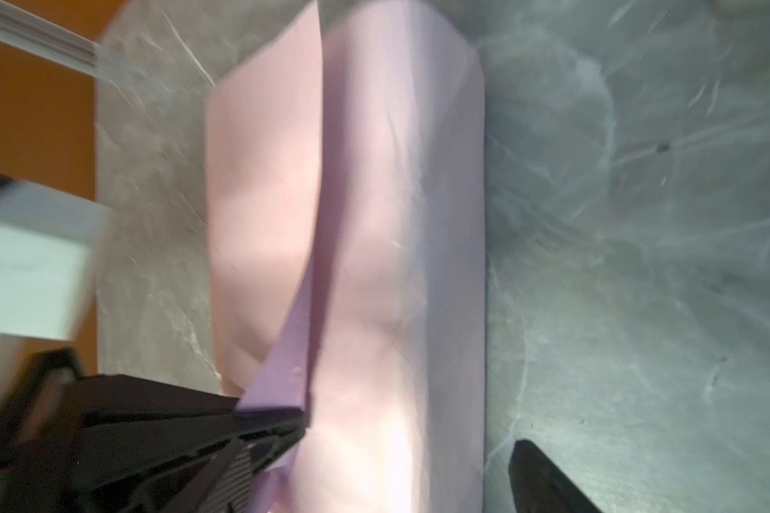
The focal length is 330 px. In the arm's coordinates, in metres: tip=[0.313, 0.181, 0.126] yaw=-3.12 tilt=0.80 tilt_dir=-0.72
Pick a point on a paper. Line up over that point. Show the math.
Paper: at (345, 121)
Going straight down, the gripper lands at: (446, 407)
Offset right in the image ≈ -0.032 m
Offset up in the image ≈ 0.109 m
Image right, in the arm's axes = (cos(yaw), sin(yaw)) = (cos(-3.12), sin(-3.12)) = (-1.000, -0.022)
Image up, in the arm's axes = (-sin(yaw), cos(yaw)) = (0.022, -1.000)
Move = offset right * image right + offset up * image up = -0.032 * (-1.000, -0.022) + 0.109 * (0.022, -1.000) = (0.034, -0.108) m
New position = tip + move = (0.313, 0.181) + (0.034, -0.108) = (0.347, 0.073) m
Distance to move = sqrt(0.034^2 + (-0.108)^2) = 0.113 m
Lined up to begin with (within 0.02 m)? 0.113 >= 0.02, so no
